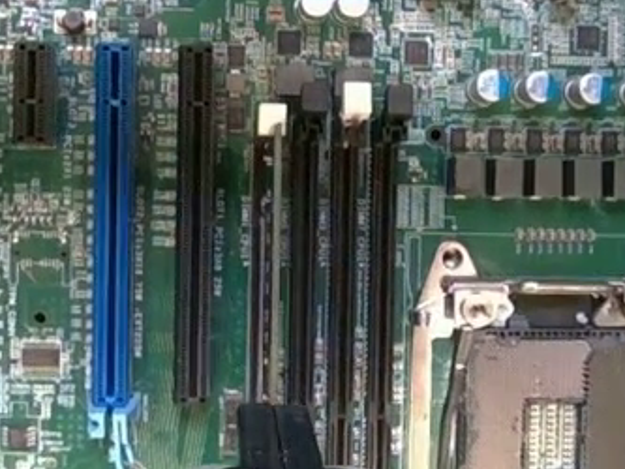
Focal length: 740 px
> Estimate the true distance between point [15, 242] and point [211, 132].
5.8 cm
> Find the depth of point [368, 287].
Its depth is about 19.6 cm.
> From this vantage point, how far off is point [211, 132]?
Its depth is about 18.6 cm.
